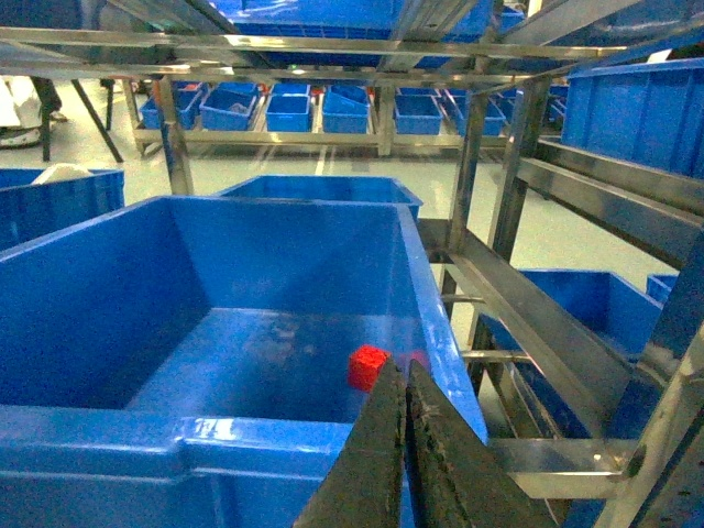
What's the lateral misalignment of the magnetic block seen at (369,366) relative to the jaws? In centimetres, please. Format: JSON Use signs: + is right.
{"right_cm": -0.7}

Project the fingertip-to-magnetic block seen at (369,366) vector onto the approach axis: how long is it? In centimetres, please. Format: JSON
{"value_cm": 28.5}

